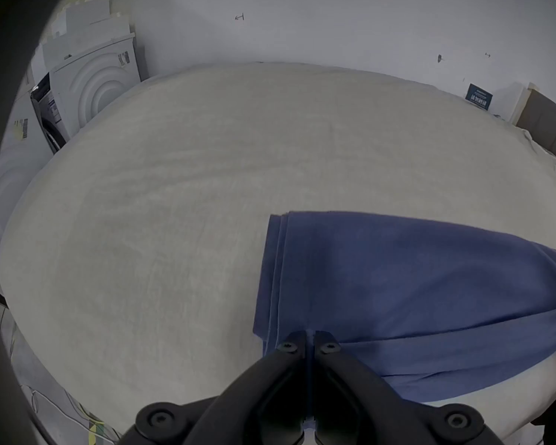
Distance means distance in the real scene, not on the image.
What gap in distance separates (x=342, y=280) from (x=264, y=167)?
0.149 meters

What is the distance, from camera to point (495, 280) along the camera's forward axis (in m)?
0.109

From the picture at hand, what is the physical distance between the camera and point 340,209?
18.4cm

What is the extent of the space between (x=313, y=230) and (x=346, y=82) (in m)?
0.551

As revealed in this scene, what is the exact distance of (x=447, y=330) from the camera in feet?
0.338

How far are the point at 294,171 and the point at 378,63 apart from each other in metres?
1.008

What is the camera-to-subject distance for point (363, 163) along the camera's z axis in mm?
230

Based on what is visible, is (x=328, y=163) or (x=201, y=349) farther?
(x=328, y=163)

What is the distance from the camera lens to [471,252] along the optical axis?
0.125 m

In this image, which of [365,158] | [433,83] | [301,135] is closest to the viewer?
[365,158]

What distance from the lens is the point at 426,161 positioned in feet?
0.781

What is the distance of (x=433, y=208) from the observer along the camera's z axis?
18.2 cm

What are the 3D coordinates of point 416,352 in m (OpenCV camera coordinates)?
(0.088, 0.084, 0.098)

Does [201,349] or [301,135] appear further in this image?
[301,135]

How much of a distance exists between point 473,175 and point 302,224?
302 mm

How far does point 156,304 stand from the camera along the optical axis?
135 millimetres

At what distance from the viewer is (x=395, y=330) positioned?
0.365 feet

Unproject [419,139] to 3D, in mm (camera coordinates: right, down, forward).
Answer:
(226, -144, 278)

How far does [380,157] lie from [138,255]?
28.6 centimetres

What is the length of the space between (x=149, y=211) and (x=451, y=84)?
1.328 meters

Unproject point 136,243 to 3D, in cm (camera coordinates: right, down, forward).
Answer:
(-13.4, 1.6, 17.2)

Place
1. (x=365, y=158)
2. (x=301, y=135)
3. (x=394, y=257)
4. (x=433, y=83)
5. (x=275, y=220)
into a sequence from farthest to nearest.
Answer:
(x=433, y=83) → (x=301, y=135) → (x=365, y=158) → (x=275, y=220) → (x=394, y=257)

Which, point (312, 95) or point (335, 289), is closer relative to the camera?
point (335, 289)
